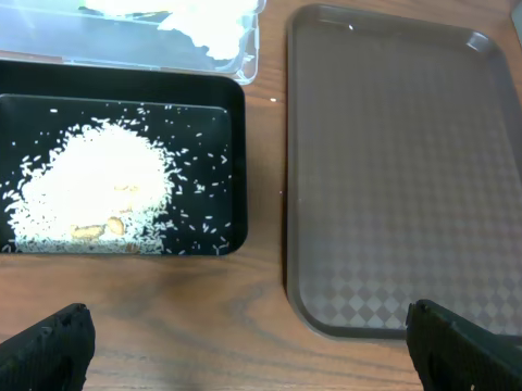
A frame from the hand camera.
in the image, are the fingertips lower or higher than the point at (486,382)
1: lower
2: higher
2

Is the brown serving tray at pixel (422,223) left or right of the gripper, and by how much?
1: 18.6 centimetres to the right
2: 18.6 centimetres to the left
1

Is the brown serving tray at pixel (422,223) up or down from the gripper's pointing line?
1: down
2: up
1

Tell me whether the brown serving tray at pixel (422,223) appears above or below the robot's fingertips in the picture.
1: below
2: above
2

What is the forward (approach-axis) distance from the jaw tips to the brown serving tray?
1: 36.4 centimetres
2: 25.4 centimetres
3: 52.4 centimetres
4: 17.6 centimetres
2

